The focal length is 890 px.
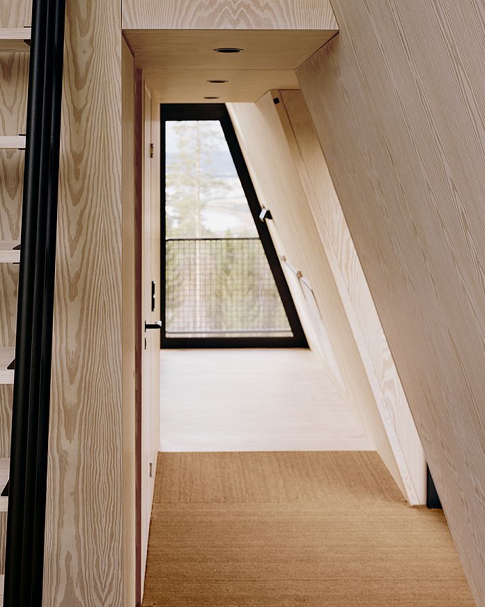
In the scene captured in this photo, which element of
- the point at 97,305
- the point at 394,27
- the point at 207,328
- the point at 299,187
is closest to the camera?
the point at 394,27

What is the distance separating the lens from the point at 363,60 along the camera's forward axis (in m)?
2.32

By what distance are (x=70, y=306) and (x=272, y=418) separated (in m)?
4.74

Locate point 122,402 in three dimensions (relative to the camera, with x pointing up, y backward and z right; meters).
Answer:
(-0.27, -2.43, -0.33)

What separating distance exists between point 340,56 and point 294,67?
55 centimetres

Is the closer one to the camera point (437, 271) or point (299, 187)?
point (437, 271)

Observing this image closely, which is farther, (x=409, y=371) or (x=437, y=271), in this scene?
(x=409, y=371)

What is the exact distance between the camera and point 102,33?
2.43m

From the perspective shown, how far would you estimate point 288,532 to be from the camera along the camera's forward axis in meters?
4.55

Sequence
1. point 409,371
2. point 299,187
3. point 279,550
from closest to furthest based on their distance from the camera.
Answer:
point 409,371 < point 279,550 < point 299,187

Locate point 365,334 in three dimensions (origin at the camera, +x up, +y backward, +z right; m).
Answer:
(-0.18, -4.97, 0.67)

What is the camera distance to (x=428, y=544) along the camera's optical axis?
440 cm

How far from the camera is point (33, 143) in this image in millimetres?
1953

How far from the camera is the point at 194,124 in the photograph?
9425 millimetres

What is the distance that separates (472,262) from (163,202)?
7.71 metres

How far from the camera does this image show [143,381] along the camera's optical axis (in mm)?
3887

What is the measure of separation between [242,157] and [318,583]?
237 inches

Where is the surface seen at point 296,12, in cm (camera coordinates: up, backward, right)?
(76, -248, 14)

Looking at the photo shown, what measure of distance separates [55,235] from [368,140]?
0.92 meters

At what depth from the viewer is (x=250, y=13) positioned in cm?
248

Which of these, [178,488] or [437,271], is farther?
[178,488]

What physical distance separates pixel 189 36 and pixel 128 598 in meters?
1.66

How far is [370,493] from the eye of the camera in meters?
5.18
